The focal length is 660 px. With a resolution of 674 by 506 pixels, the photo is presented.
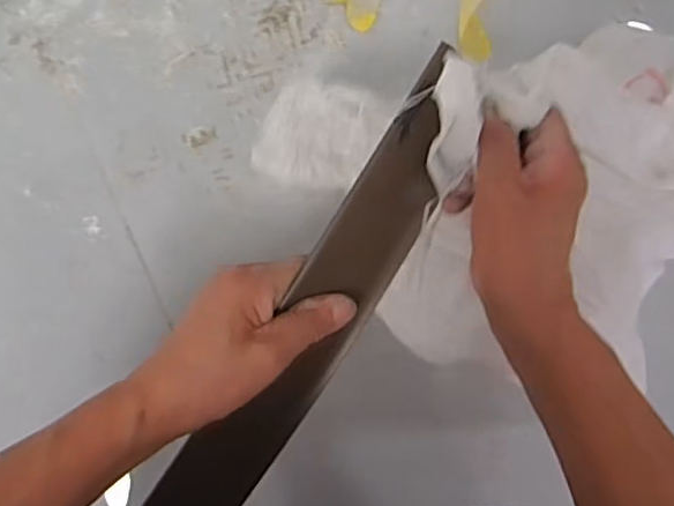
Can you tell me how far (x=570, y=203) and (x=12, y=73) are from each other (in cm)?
55.1

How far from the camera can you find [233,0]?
646 millimetres

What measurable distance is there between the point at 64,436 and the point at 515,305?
9.49 inches

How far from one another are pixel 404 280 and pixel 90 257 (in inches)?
14.06

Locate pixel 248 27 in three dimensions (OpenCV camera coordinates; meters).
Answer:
(-0.089, -0.228, 0.647)

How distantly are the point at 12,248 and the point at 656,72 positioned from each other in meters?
0.605

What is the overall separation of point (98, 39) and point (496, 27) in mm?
396

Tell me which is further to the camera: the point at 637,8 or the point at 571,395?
the point at 637,8

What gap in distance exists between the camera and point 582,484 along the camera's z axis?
37.2cm

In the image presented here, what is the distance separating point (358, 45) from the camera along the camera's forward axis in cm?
64.9

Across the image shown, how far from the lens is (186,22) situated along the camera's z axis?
0.646 meters

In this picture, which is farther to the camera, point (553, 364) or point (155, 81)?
point (155, 81)

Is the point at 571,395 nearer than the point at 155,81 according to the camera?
Yes

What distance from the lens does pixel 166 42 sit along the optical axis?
644 millimetres

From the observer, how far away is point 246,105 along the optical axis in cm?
64.9

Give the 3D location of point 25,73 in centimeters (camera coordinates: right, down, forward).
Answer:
(-31.0, -18.0, 64.3)

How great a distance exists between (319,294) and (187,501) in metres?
0.161

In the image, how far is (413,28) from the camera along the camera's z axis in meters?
0.650

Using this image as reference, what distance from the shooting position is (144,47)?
643mm

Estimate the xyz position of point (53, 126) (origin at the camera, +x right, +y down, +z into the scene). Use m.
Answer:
(-0.281, -0.127, 0.644)

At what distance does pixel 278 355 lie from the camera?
363 millimetres
